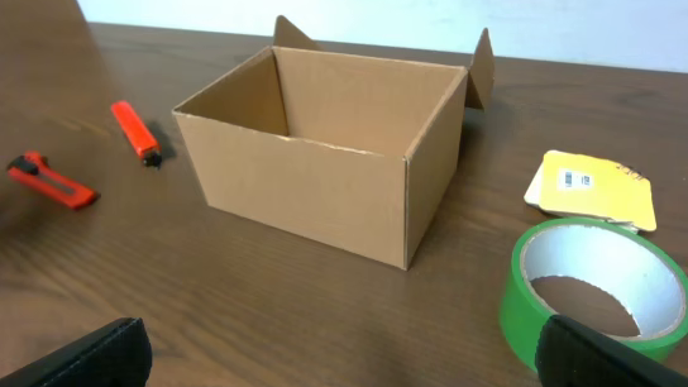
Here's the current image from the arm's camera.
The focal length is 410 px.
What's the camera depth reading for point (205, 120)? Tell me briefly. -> Somewhere near 11.8 in.
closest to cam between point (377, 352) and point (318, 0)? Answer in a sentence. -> Point (377, 352) is nearer.
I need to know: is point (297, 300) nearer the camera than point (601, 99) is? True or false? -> true
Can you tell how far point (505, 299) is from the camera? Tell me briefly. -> About 9.7 in from the camera.
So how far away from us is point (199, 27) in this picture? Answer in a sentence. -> Point (199, 27) sits about 30.8 in away.
